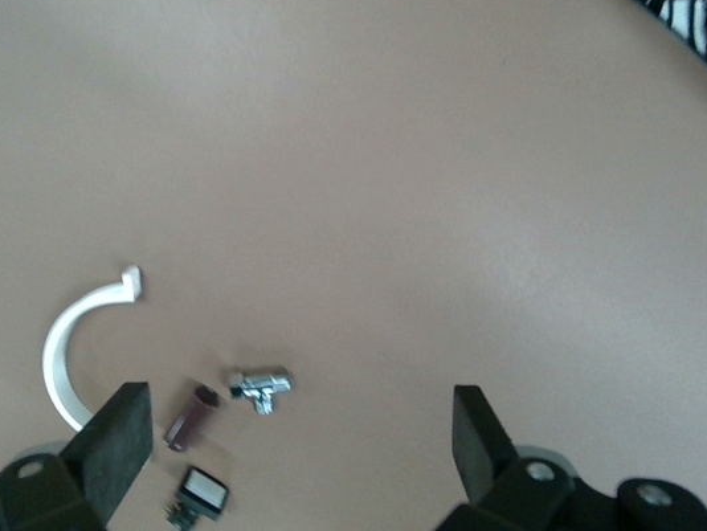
How much left-right adjustment before the fingers are lined up with the white curved clip in millimeters?
left: 188 mm
From the fingertips, how far forward (along the gripper axis) is the white curved clip in millimeters?
318 mm
